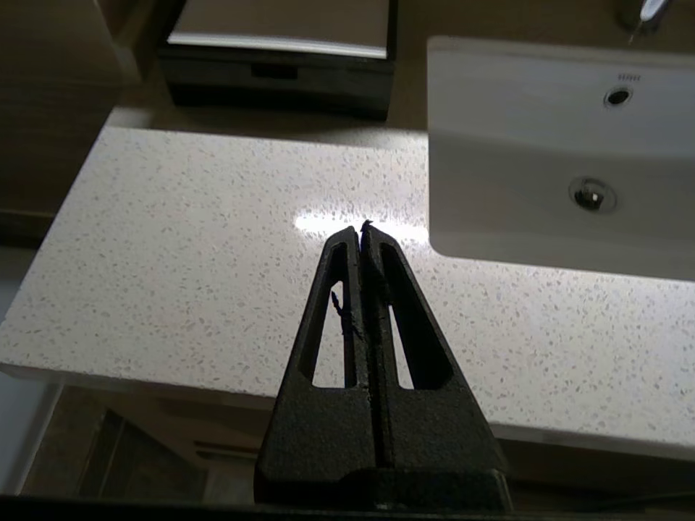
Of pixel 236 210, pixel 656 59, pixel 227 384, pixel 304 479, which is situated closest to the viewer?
pixel 304 479

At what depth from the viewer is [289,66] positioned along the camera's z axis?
418 mm

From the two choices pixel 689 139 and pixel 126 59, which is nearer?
pixel 126 59

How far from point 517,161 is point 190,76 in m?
0.421

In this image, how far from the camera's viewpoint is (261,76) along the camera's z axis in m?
0.430

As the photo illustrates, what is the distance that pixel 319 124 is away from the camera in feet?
1.507

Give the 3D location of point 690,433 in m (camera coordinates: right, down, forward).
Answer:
(0.225, 0.114, 0.319)

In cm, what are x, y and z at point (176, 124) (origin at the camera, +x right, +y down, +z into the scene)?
(-16.9, -13.4, 45.3)

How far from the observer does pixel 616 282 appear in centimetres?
37.9

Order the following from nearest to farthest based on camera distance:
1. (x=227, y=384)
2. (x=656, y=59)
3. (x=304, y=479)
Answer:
(x=304, y=479) → (x=227, y=384) → (x=656, y=59)

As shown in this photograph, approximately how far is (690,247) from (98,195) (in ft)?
2.112

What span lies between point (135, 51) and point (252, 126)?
141 mm

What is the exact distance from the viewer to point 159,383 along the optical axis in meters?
0.320

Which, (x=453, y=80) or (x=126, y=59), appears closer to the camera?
(x=126, y=59)

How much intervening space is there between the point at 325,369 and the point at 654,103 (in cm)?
54.0

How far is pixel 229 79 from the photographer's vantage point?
1.427 ft

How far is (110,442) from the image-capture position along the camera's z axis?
613 millimetres

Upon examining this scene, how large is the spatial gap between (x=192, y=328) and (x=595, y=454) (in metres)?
0.317

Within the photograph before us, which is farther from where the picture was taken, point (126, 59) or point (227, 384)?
point (126, 59)

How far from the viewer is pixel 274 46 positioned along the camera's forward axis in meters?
0.415

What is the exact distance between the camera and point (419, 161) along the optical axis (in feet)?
1.446

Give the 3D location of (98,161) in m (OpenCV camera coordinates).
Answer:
(-0.233, -0.093, 0.425)

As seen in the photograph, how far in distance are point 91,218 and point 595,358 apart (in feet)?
1.354
